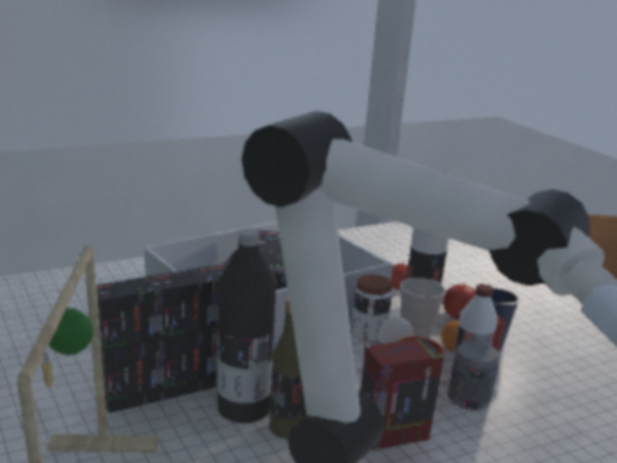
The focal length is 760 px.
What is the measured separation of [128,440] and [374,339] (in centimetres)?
53.8

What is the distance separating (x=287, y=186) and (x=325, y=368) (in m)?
0.233

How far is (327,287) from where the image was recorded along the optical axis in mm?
902

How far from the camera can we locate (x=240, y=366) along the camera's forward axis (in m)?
1.145

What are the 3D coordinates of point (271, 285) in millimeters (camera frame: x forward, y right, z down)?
(1122, -55, 80)

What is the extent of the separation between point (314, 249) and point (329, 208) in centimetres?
5.1

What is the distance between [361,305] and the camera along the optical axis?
1.434m

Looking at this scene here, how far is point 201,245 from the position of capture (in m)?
1.595

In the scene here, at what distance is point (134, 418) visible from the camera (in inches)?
46.32

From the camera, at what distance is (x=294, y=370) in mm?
1107

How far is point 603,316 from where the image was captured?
790 mm

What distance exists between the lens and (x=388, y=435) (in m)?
1.139

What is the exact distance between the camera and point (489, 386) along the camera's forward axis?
1.245 meters

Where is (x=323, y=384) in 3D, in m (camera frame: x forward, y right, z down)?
(0.931, 0.019, 0.191)

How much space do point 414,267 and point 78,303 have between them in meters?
0.686

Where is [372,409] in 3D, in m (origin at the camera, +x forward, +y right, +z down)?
(0.988, 0.085, 0.237)
